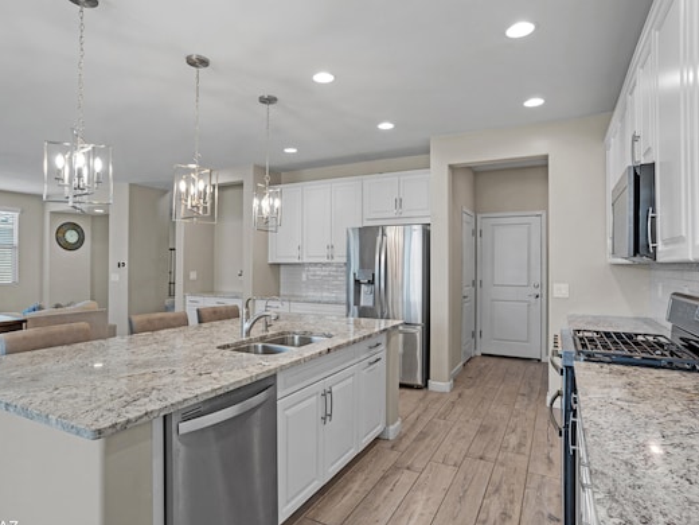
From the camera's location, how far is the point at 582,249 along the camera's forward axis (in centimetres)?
390

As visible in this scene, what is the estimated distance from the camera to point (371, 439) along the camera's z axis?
2.98 metres

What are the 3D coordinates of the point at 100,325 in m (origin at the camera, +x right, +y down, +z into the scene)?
(-2.59, 0.65, 4.35)

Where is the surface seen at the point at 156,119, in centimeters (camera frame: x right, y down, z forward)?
(-183, -135, 400)

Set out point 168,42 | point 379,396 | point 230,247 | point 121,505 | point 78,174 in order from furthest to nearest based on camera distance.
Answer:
point 230,247 > point 379,396 > point 168,42 > point 78,174 > point 121,505

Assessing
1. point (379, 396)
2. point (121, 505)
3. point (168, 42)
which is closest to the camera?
point (121, 505)

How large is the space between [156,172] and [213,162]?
1.18 m

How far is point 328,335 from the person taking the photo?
9.08 ft

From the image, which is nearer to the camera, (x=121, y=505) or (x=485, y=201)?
(x=121, y=505)

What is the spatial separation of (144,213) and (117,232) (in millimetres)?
538

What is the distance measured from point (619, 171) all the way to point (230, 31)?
267cm

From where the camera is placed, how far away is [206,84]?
320cm

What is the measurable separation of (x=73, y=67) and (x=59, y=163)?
3.85 ft

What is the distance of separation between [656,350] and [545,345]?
13.3 feet

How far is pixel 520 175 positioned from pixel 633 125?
358 cm

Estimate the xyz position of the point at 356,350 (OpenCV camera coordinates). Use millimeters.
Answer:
(43, 567, 2763)

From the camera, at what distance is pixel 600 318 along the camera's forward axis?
3.50 m

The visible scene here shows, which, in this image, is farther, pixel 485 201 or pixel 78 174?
pixel 485 201

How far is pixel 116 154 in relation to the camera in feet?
17.0

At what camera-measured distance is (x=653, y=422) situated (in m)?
1.17

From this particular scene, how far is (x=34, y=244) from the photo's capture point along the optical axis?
26.8 feet

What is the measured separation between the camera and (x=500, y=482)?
266 cm

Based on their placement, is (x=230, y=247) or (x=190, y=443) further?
(x=230, y=247)
